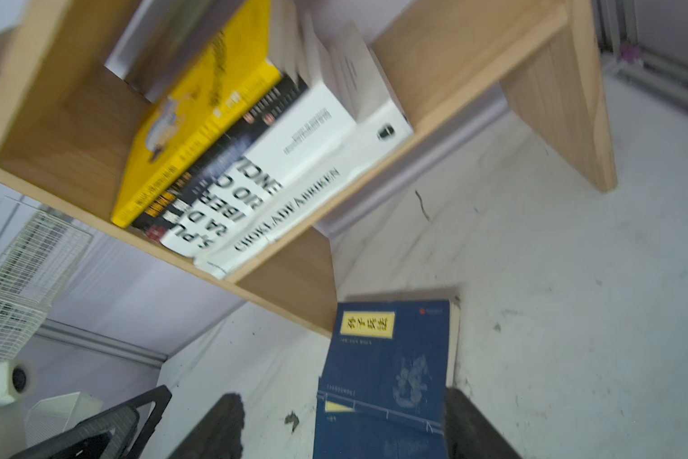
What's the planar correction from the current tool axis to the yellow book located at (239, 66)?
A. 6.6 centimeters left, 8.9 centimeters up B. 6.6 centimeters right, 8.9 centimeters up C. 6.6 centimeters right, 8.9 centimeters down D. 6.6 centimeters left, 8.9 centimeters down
A.
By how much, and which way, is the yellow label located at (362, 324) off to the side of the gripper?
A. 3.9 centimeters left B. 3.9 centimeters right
B.
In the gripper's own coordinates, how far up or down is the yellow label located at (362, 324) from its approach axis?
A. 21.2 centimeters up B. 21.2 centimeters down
B.
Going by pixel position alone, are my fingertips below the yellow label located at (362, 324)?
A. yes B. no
A.
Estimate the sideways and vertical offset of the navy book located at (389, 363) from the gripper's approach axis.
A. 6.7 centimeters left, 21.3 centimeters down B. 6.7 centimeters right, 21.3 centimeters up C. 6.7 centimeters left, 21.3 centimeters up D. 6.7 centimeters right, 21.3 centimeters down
D.
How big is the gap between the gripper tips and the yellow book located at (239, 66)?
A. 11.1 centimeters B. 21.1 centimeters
B.
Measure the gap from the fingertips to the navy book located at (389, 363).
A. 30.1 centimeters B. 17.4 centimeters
A.
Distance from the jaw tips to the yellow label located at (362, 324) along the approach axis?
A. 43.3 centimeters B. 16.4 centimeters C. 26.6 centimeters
C.
